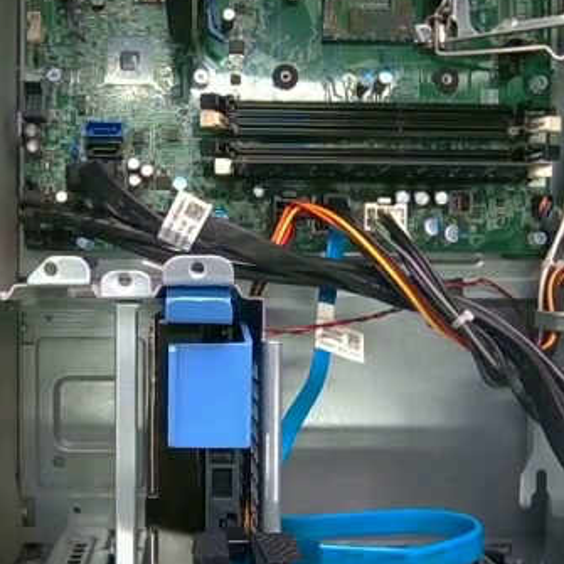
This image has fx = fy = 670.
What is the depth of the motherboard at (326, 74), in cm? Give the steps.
Physical size ≈ 24.5 cm
Edge pixels: (22, 74), (551, 74)
Size in the image = 551 − 22 = 529 px
Distance = focal length × physical size ÷ size in the image = 670 × 24.5 ÷ 529 = 31.0 cm
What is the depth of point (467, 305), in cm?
25.9
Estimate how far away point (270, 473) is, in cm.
17.8
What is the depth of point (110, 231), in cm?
25.1
